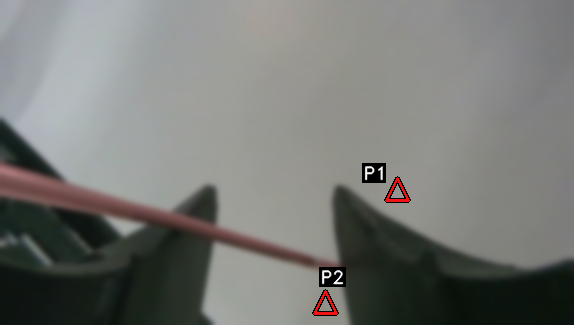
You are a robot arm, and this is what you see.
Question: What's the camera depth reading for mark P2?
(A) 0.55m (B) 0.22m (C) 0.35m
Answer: C

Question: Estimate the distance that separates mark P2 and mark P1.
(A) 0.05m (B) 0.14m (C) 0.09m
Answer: B

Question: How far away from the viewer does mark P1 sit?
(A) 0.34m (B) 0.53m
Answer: A

